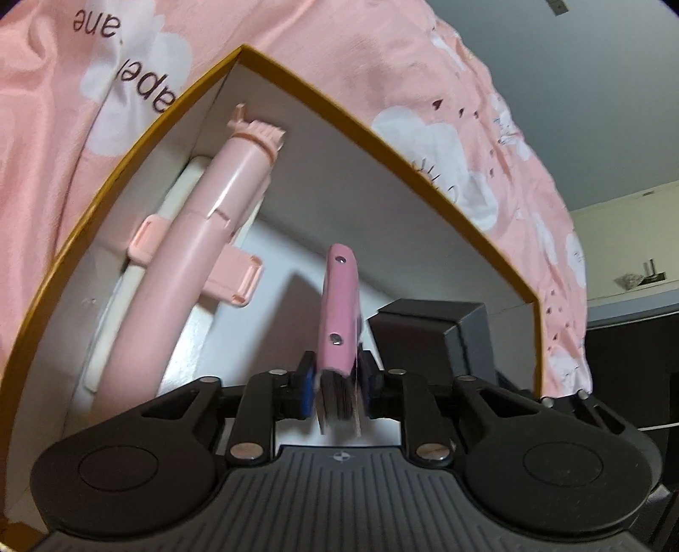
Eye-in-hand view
Could you estimate how far pixel <265, 181> is from the camera? [inches]
6 in
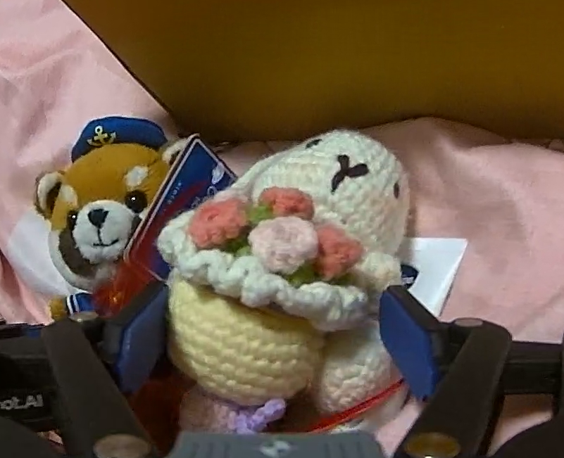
Could you estimate how far pixel <503, 300> is from the camera? [inches]
6 in
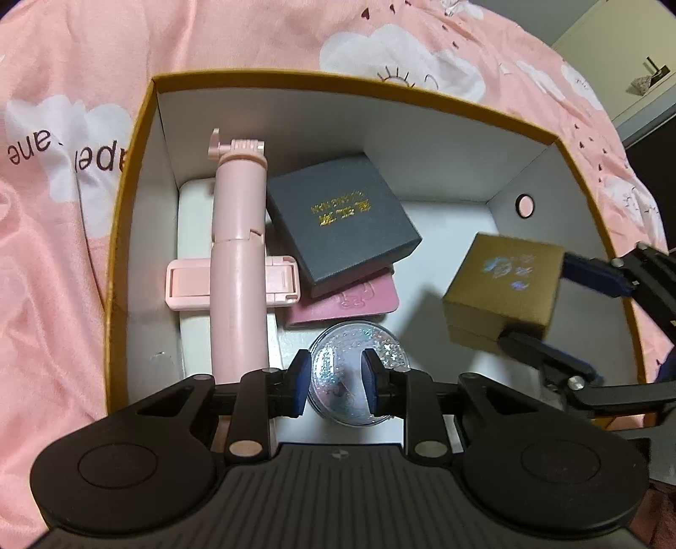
Could you estimate how far pixel <122, 154> is from the camera? [inches]
6 in
